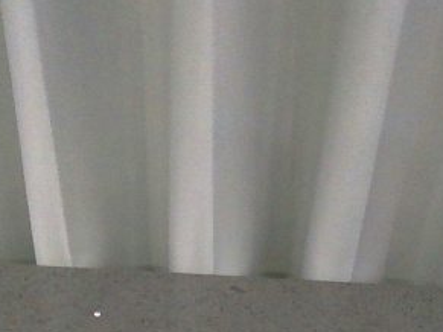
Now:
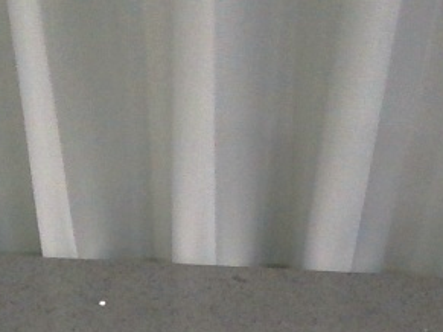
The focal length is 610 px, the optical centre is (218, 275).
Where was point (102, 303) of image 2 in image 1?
[97, 314]
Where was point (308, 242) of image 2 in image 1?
[307, 252]
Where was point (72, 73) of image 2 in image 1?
[67, 79]
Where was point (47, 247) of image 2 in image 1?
[41, 255]
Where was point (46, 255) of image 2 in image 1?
[40, 263]
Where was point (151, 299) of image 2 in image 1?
[147, 309]
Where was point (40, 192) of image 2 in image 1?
[34, 200]
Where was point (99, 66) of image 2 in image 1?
[95, 71]
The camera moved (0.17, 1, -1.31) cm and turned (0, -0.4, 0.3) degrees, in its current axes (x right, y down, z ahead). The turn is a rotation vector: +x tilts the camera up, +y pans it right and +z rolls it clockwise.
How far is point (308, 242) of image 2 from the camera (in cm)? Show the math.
Same point in image 1: (307, 252)
Lens distortion: small
With the camera's turn undone = (307, 252) rotated by (0, 0.4, -0.3) degrees = (311, 251)
Shift in y = 251 - 242 = 9 px, too small to triangulate
Depth ≈ 65.7 cm
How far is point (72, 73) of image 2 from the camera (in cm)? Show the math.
Same point in image 1: (67, 79)
Lens distortion: small
With the camera's turn undone = (67, 79) rotated by (0, 0.4, -0.3) degrees = (70, 80)
Shift in y = 80 - 73 = 7 px, too small to triangulate
Depth ≈ 55.8 cm
